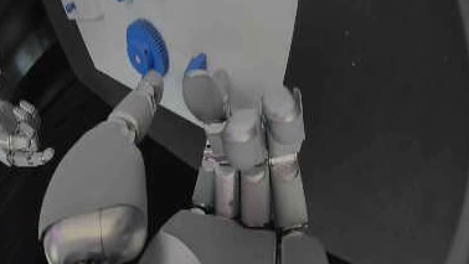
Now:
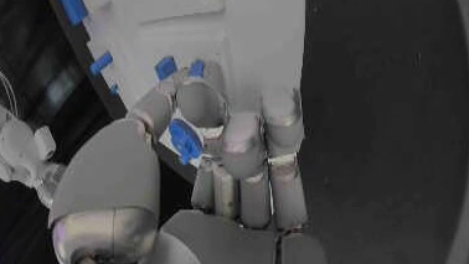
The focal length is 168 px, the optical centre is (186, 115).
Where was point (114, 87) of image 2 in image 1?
[70, 7]
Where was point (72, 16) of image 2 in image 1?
out of view
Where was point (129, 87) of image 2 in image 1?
out of view
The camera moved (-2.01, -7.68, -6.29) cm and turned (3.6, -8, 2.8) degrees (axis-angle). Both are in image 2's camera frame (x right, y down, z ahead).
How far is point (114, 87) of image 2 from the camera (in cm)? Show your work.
In image 1: (70, 7)
Lens distortion: too large to triangulate
Depth by eye ≈ 31.4 cm
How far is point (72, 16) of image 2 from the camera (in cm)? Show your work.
In image 1: out of view, so can't triangulate
Depth by eye ≈ 23.1 cm
